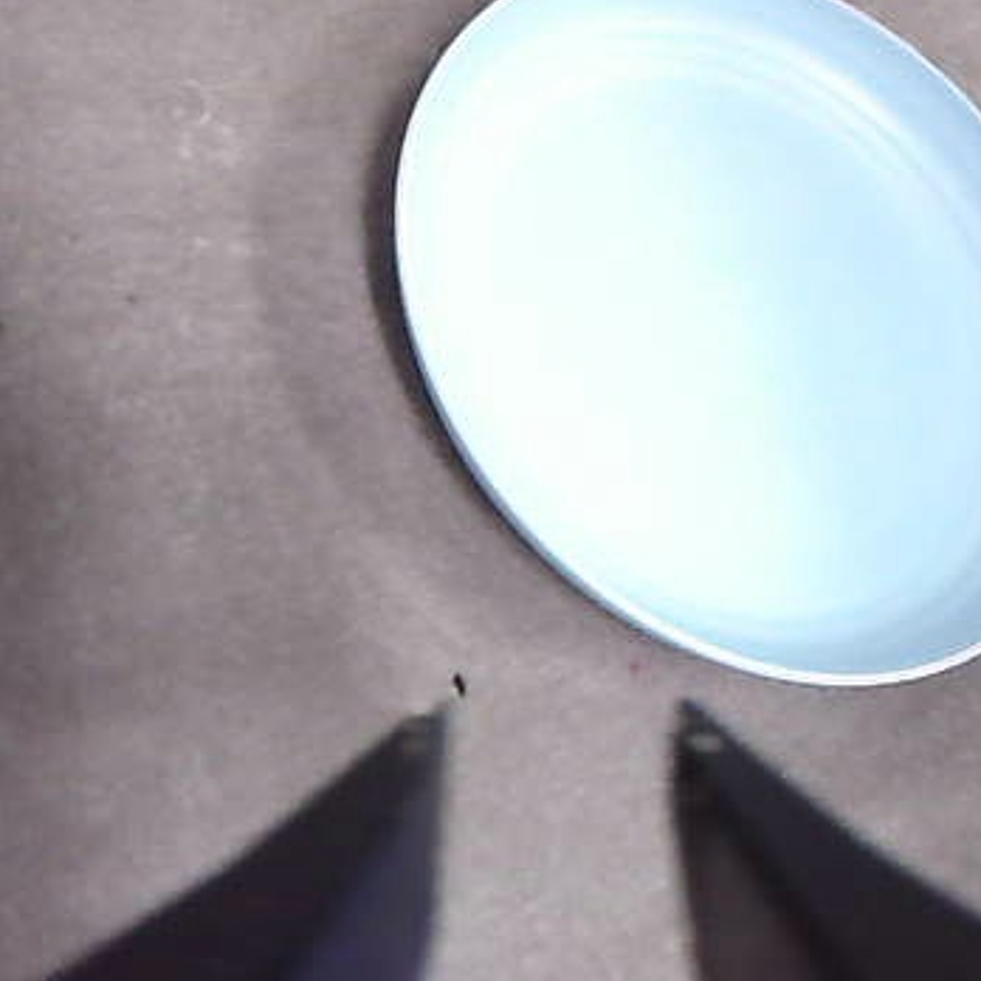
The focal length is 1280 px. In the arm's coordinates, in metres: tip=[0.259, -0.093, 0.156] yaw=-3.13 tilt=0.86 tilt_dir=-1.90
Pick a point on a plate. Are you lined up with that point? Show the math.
Plate: pixel (748, 314)
Going straight down, the gripper lands at: (292, 944)
Offset right in the picture ≈ 0.108 m
Offset up in the picture ≈ 0.163 m
Picture right, in the arm's axes = (cos(yaw), sin(yaw)) = (cos(-3.13), sin(-3.13)) = (-1.000, -0.012)
Picture up, in the arm's axes = (-sin(yaw), cos(yaw)) = (0.012, -1.000)
Move = offset right × picture right + offset up × picture up = 0.108 × (-1.000, -0.012) + 0.163 × (0.012, -1.000) = (-0.106, -0.164) m
Target = tip + move = (0.259, -0.093) + (-0.106, -0.164) = (0.153, -0.257) m
Length of the move = √((-0.106)² + (-0.164)²) = 0.195 m
Lined up (within 0.02 m)? 0.195 ≥ 0.02, so no
